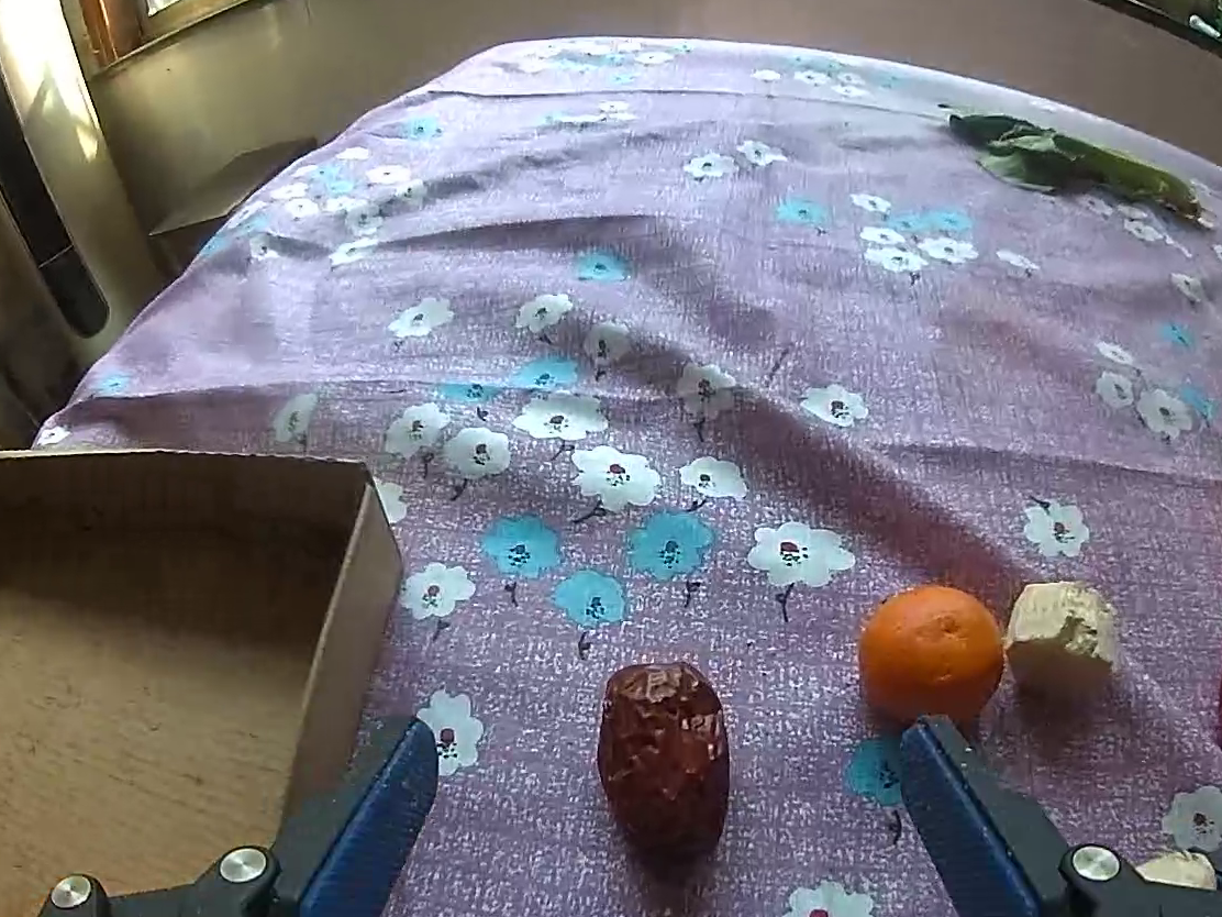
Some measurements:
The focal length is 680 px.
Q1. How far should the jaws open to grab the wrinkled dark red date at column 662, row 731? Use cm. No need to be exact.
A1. 3 centimetres

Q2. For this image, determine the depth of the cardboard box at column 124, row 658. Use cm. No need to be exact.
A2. 15 centimetres

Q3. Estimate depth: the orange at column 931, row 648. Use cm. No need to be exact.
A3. 14 centimetres

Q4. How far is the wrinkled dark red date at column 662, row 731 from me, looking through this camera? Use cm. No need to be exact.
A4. 13 centimetres

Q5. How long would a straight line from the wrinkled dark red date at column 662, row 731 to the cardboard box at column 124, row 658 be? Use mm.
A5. 166 millimetres

